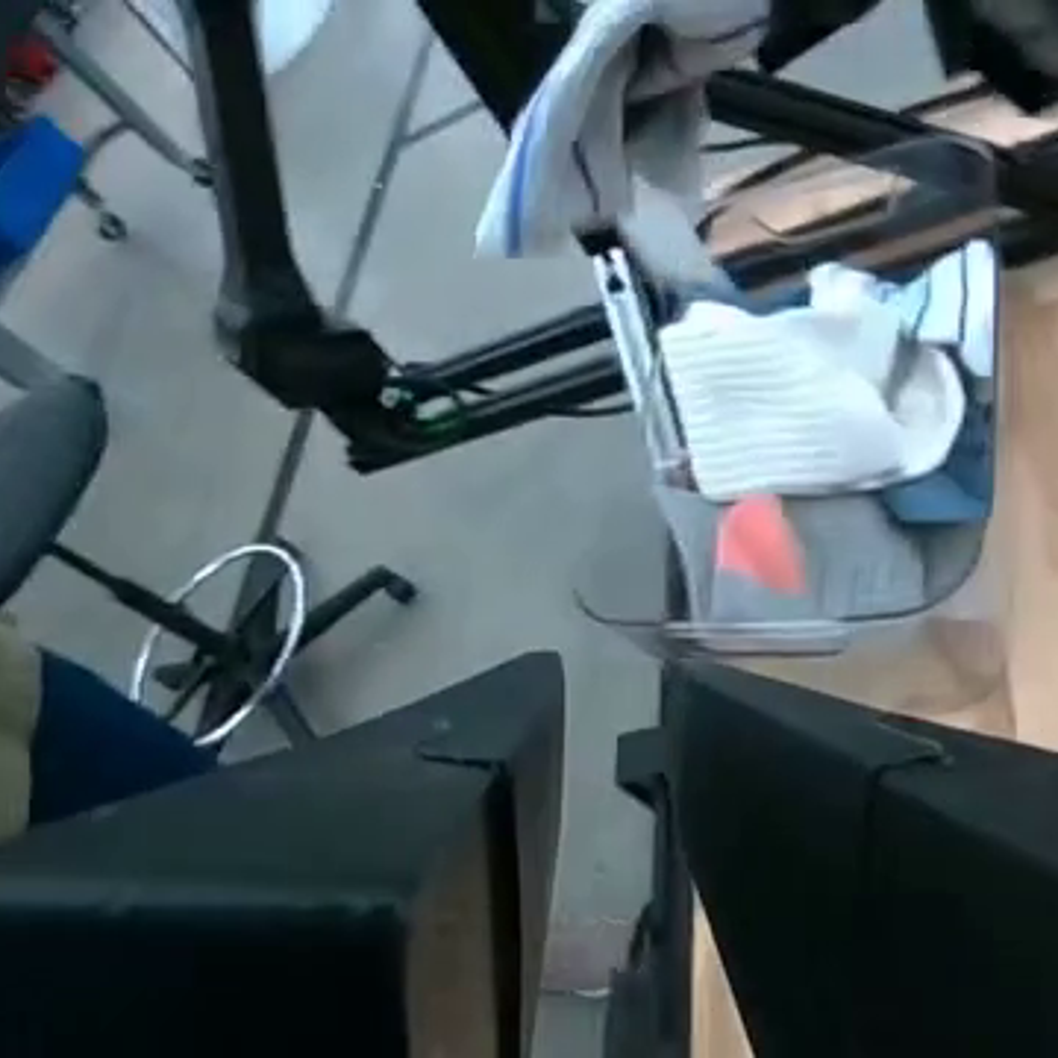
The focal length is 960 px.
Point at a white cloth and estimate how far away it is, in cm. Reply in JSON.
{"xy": [821, 401], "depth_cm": 41.0}
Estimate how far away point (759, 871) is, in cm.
7.6
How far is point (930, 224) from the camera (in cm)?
50.5
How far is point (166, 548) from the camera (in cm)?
266.4
